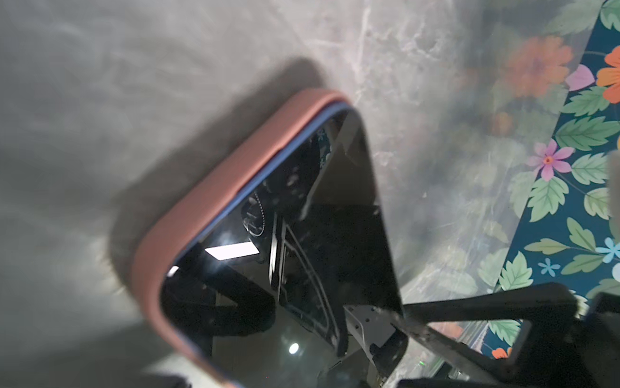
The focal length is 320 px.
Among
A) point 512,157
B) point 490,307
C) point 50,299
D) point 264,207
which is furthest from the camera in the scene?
point 512,157

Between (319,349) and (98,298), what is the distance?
0.075 meters

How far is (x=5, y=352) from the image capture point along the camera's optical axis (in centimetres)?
5.1

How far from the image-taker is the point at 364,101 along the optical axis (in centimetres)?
11.9

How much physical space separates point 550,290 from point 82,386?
19.8cm

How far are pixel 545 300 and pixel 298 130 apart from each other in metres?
0.155

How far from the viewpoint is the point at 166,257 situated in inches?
2.39

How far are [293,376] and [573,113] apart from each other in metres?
0.646

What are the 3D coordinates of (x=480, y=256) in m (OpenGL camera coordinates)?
(0.200, -0.071, -0.398)

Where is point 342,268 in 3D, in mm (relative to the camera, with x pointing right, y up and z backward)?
(10, -24, -106)

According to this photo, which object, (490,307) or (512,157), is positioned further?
(512,157)

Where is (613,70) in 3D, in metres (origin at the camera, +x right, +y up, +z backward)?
(0.440, 0.165, -0.536)

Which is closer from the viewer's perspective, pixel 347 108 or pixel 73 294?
pixel 73 294

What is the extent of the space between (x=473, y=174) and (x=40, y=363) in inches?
10.88

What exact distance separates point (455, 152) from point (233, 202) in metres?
0.182

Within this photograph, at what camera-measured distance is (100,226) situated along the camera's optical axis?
0.059 metres

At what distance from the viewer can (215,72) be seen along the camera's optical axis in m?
0.071

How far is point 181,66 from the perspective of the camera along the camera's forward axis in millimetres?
64

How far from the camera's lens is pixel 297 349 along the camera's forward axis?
100 mm

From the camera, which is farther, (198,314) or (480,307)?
(480,307)

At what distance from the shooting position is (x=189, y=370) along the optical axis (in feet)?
0.286

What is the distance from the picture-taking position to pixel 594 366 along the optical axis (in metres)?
0.142

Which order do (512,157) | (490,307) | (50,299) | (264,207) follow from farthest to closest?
(512,157), (490,307), (264,207), (50,299)
